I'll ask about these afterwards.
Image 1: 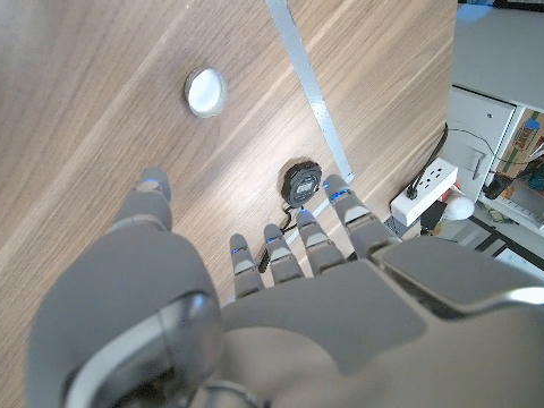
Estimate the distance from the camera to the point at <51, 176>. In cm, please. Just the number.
19.6
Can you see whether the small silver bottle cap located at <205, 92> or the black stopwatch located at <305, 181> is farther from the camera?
black stopwatch
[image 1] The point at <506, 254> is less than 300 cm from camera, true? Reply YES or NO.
YES
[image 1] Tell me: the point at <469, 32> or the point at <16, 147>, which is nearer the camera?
point at <16, 147>
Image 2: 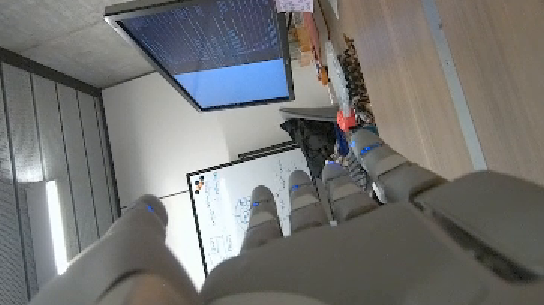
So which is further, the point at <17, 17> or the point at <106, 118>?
point at <106, 118>
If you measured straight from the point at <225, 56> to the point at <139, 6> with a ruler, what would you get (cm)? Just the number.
25.0
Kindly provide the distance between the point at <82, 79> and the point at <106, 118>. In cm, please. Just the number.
33.3
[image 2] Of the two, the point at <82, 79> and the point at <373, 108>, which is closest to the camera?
point at <373, 108>
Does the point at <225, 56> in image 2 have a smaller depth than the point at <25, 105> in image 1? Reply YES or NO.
NO
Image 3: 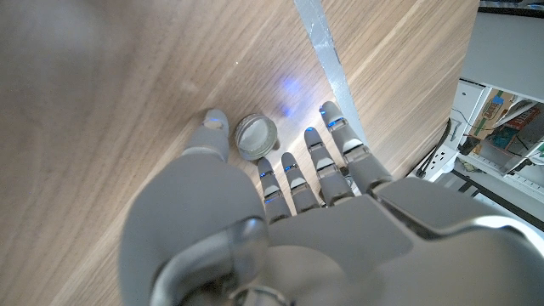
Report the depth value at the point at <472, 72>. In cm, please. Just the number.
114.1
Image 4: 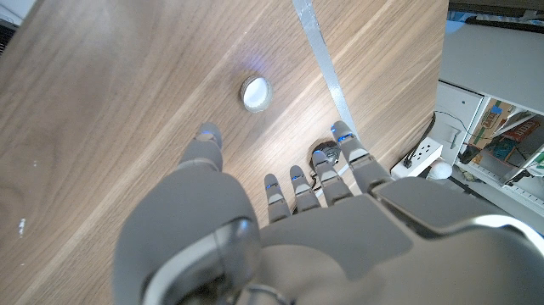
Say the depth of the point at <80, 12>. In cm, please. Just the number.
13.8
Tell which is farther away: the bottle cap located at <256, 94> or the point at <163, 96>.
bottle cap located at <256, 94>
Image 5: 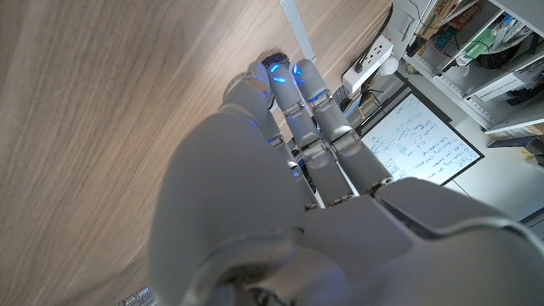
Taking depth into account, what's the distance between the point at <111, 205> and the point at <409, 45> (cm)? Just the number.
224.3
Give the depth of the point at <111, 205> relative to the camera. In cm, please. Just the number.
31.2
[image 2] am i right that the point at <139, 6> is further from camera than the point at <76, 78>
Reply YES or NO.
NO
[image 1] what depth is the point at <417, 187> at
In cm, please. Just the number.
60.2
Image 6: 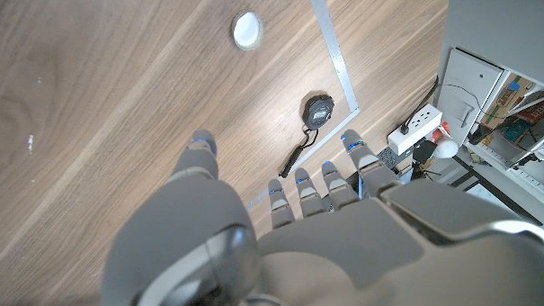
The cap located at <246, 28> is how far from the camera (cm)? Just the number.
25.5
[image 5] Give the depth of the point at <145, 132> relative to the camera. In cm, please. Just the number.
25.1
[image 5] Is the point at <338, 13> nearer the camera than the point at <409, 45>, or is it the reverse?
point at <338, 13>
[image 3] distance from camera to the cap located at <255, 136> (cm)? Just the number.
17.9
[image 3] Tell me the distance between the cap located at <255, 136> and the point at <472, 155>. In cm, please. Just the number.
235.5
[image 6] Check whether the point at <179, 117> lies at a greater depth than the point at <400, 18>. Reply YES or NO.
NO
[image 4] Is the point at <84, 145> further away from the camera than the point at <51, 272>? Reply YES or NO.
NO
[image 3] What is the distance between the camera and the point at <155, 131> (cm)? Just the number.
13.5
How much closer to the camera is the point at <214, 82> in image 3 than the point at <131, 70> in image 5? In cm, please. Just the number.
4.8
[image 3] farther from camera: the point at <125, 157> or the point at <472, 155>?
point at <472, 155>
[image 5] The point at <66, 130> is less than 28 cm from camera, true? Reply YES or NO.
YES
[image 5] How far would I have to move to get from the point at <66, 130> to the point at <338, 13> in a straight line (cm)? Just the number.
41.3
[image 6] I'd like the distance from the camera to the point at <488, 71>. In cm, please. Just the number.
117.3
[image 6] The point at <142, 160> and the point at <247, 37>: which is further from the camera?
point at <142, 160>
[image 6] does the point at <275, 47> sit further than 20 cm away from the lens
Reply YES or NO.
YES
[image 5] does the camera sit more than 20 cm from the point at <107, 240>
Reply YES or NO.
YES
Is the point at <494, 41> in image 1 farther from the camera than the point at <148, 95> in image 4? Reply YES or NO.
YES
